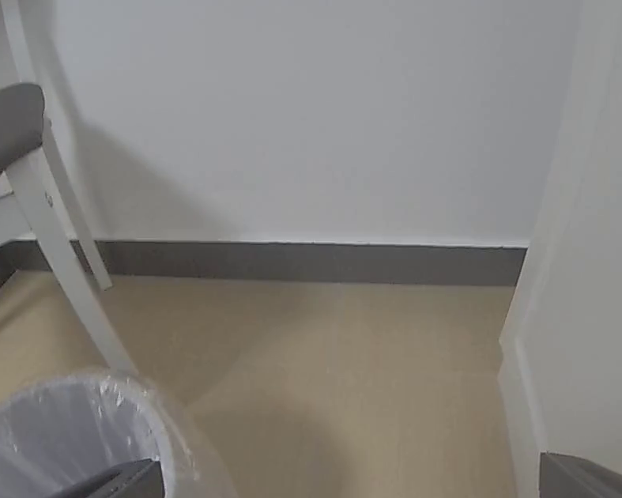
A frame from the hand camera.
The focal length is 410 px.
(1) In this photo, does point [177, 18] lie less than 20 centimeters from the point the shot was taken from? (Y/N)
Solution: N
(2) Tell me if point [371, 333] is beyond 160 centimeters from the camera. (Y/N)
Solution: N
(3) What's the depth of point [54, 467] in this frame (centimeters)?
Solution: Somewhere near 31.7 centimeters.
